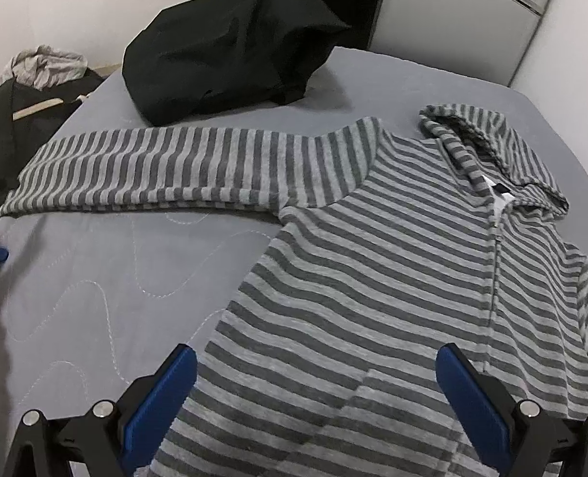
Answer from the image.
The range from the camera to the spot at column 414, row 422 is 17.5 centimeters.
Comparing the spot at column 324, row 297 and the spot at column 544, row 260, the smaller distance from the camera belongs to the spot at column 324, row 297.
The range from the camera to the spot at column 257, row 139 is 33.9 centimeters.
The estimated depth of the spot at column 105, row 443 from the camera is 4.9 centimeters.
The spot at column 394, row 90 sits 48.9 centimeters from the camera.
